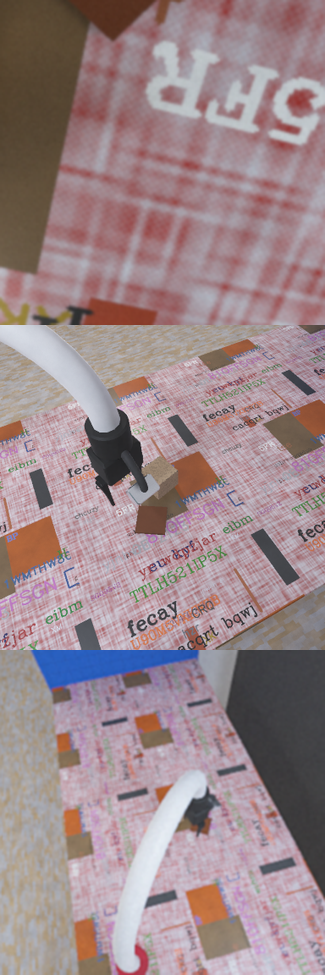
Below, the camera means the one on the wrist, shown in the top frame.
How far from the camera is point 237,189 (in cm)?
17.8

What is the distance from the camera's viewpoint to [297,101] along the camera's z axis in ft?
0.543

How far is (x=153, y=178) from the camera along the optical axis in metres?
0.177

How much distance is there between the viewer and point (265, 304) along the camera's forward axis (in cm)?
19.7

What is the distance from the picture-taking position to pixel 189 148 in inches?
6.80

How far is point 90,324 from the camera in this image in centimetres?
20.2
